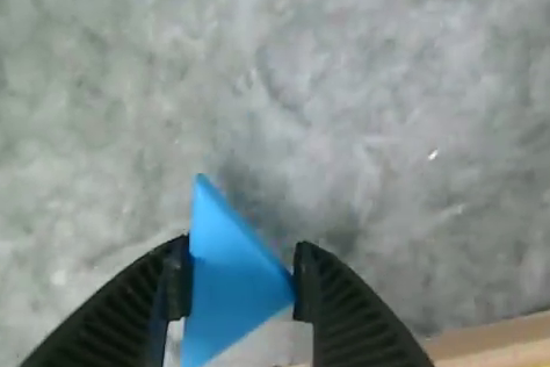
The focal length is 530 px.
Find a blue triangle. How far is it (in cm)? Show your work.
Pixel: (224, 275)
Edges: (193, 275), (292, 282)
Span in pixels = sqrt((292 - 193)^2 + (282 - 275)^2) = 99 px
Actual span: about 2.2 cm
Distance from the camera = focal length * actual span / span in pixels = 530 * 2.2 / 99 = 11.8 cm
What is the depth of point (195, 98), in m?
0.118
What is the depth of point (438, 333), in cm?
14.7
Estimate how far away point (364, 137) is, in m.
0.122
